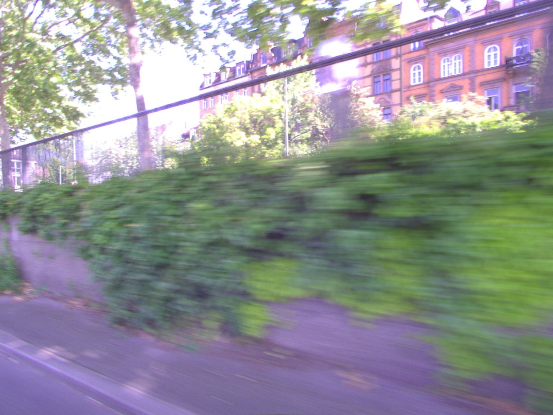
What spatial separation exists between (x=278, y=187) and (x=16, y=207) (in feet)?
17.8

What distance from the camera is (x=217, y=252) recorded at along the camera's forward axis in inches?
125

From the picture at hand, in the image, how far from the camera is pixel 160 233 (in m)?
3.46

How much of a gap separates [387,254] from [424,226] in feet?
1.25

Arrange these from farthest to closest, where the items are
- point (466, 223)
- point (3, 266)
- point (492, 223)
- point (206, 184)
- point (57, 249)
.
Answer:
point (3, 266)
point (57, 249)
point (206, 184)
point (492, 223)
point (466, 223)

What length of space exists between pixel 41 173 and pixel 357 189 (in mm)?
6162

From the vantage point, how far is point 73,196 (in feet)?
17.2

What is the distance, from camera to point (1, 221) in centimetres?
669

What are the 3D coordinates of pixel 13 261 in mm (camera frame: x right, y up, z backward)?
(-4786, -955, -6177)

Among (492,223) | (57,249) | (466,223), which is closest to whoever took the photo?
(466,223)

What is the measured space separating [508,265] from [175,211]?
2.84m

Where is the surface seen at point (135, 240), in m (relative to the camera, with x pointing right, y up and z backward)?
(-1.51, -0.34, -3.63)

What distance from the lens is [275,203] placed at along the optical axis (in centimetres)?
320

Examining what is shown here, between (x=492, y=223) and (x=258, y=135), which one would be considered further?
(x=258, y=135)

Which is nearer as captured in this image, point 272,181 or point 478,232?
point 478,232

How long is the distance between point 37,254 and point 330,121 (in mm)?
5317

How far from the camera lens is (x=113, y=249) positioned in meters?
4.06

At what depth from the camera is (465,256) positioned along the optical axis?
210 cm

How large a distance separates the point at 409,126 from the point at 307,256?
122 cm

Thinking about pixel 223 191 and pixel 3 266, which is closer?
pixel 223 191

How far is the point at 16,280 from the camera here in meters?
6.01

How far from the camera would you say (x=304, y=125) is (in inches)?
134

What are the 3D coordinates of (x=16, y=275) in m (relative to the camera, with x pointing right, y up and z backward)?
(-4.65, -1.16, -6.06)
